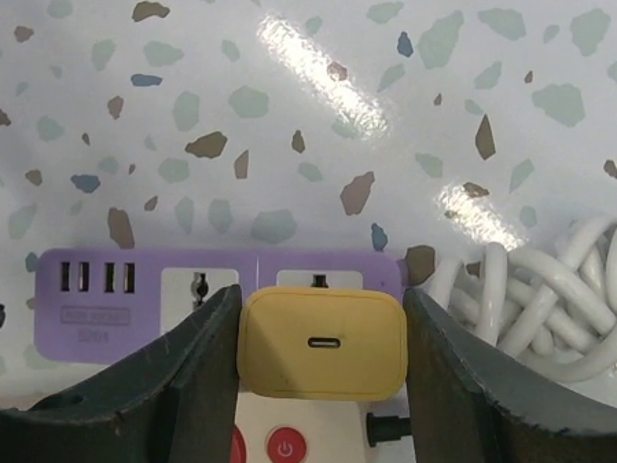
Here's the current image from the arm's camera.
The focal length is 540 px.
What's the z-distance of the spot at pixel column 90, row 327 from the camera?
23.0 cm

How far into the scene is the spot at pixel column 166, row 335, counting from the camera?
10.7 cm

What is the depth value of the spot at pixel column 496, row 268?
19.4 cm

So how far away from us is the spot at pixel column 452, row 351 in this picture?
9.6 cm

